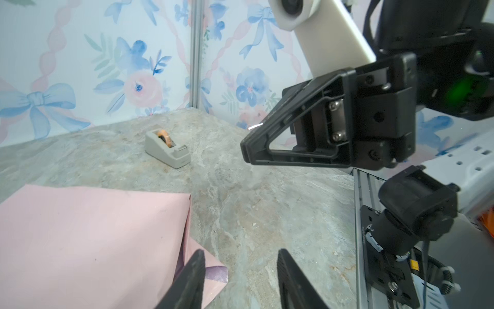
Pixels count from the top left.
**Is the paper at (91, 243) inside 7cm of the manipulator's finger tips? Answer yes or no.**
no

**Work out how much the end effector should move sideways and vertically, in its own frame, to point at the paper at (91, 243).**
15.0cm left; 6.1cm down

